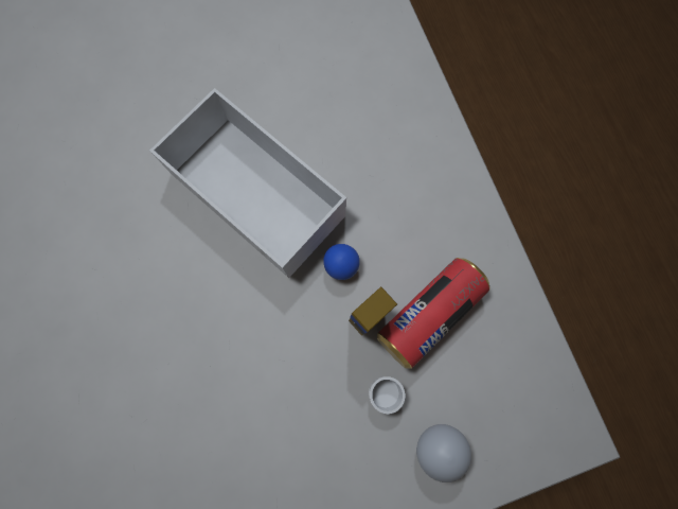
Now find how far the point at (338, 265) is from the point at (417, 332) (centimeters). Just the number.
11.4
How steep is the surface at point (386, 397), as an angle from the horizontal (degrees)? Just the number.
0
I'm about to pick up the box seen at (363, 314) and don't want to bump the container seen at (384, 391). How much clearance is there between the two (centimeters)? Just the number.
5.0
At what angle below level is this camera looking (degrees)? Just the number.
78
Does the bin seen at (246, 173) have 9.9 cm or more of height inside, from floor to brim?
no
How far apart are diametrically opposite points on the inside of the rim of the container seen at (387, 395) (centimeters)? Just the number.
3.3
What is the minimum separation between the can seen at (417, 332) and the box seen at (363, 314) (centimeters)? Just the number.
0.9
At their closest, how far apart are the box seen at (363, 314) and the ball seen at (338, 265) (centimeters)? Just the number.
3.5
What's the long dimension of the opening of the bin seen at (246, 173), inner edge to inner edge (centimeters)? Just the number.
19.7
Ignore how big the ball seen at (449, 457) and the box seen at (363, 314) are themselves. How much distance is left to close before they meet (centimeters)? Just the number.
12.0
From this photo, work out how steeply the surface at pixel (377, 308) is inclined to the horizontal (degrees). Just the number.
0
